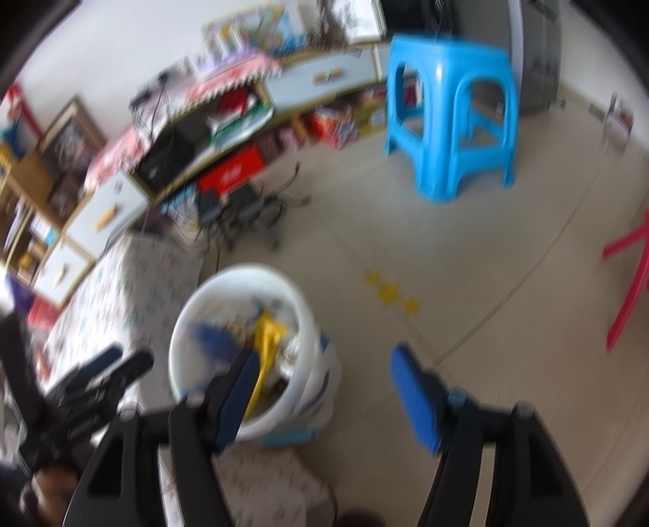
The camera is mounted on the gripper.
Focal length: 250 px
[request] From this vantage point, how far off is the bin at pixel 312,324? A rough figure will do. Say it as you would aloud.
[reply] Nine inches.
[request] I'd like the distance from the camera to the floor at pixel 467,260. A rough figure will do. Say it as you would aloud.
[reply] Twenty-two inches.
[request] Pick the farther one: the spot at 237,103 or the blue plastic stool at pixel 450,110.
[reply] The spot at 237,103.
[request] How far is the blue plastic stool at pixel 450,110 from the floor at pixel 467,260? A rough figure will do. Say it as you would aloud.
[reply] Fifteen inches.
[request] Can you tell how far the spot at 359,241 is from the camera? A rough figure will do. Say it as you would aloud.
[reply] Twenty-six inches.
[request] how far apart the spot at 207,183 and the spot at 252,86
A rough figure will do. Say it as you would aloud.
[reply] Seventeen inches.
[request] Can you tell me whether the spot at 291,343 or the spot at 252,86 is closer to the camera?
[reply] The spot at 291,343.
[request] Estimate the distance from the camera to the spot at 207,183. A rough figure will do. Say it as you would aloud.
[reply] Thirty-four inches.
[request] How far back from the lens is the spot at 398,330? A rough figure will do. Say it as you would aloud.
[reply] Twenty inches.
